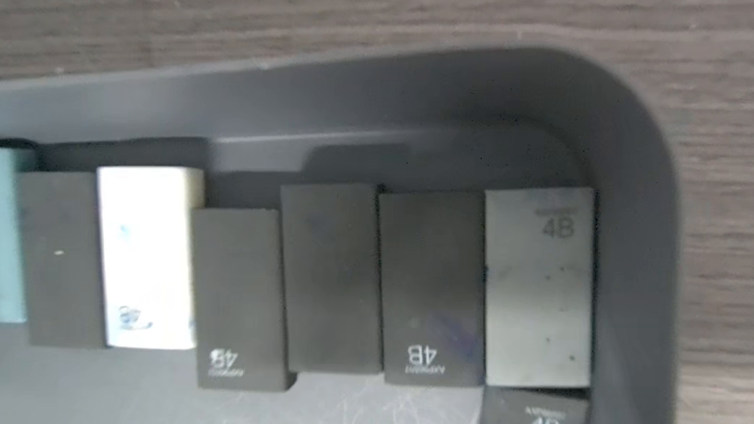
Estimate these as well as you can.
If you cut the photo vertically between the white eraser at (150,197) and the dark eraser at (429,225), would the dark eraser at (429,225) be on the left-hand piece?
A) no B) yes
A
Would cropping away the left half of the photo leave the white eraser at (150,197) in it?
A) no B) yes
A
